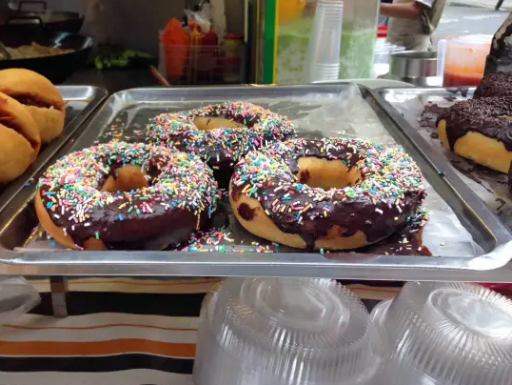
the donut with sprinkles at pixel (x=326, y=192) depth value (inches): 16.2
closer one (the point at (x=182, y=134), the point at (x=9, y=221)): point at (x=9, y=221)
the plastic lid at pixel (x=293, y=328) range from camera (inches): 15.9
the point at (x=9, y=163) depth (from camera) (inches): 17.3
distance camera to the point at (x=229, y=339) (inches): 15.9
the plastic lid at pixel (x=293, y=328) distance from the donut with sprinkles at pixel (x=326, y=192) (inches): 2.9
